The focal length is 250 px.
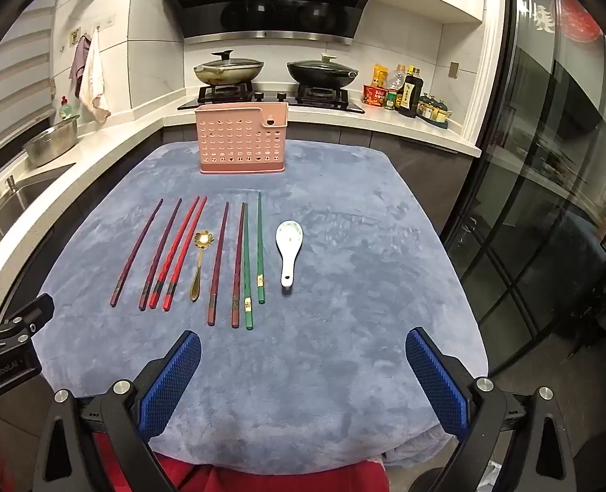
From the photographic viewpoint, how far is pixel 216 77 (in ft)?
2.784

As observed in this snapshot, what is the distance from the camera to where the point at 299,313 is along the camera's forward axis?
0.279 m

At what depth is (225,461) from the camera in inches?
6.35

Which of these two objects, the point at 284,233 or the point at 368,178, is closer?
the point at 284,233

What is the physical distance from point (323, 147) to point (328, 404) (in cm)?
62.7

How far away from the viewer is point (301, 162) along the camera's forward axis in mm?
577

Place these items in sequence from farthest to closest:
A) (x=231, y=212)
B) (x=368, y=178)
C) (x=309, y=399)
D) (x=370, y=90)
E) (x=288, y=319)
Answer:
1. (x=370, y=90)
2. (x=368, y=178)
3. (x=231, y=212)
4. (x=288, y=319)
5. (x=309, y=399)

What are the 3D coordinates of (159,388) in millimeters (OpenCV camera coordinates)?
(-50, 48, 67)

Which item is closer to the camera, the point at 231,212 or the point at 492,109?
the point at 231,212

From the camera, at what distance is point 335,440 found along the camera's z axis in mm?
179

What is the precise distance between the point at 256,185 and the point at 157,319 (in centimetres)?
31.7

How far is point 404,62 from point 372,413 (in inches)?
63.20

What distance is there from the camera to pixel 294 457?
0.558 feet

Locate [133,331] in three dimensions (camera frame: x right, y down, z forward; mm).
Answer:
(-200, 97, 236)

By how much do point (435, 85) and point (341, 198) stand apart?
1.313 meters

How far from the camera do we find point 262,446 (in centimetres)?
17.1

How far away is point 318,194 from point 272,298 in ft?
0.821

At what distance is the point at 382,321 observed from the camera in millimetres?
277

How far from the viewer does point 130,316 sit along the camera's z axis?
249 mm

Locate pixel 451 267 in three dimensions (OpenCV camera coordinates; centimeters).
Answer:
(23.9, 3.1, 35.8)

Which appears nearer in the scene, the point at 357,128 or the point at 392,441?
the point at 392,441

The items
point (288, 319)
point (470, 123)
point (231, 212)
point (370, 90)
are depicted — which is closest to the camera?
point (288, 319)

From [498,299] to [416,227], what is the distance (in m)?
0.776
